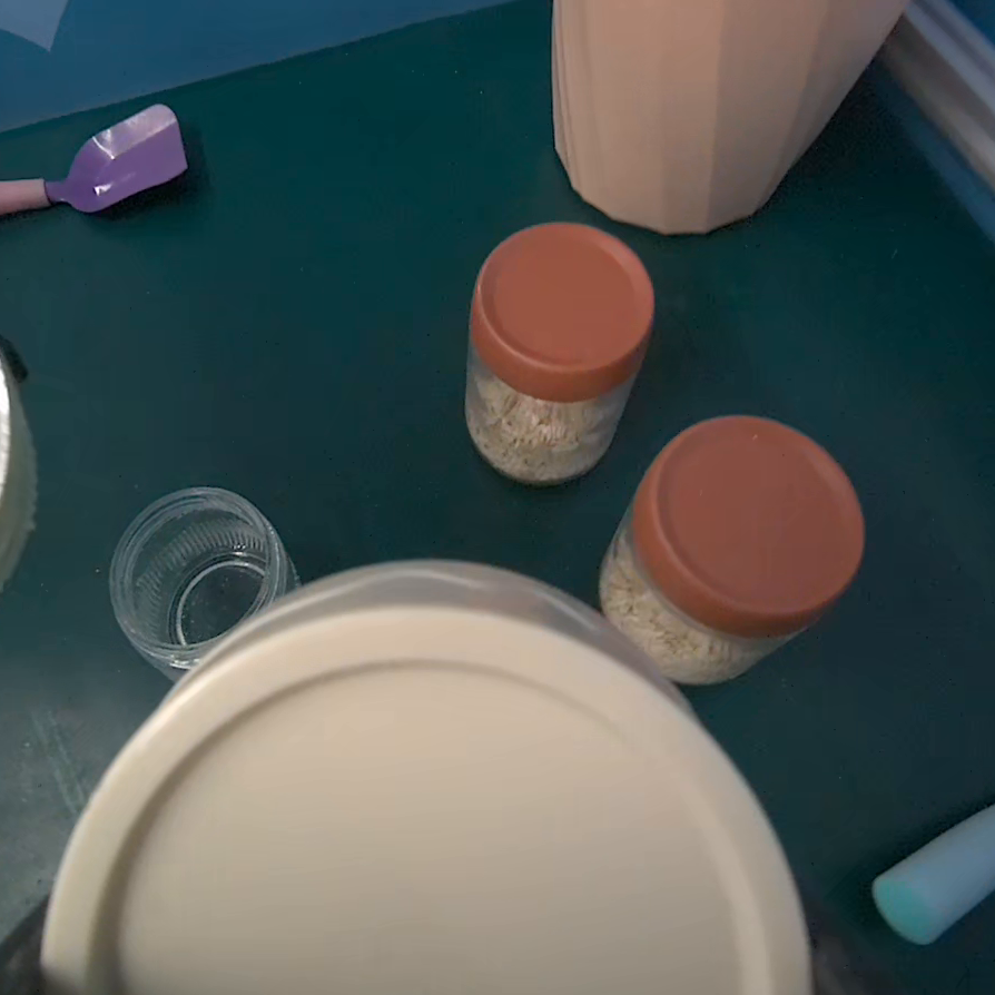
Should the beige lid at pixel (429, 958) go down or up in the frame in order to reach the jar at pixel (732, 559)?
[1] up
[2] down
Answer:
1
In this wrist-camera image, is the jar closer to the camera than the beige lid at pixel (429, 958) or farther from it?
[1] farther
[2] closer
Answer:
1
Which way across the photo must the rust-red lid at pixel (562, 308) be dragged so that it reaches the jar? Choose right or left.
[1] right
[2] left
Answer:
1
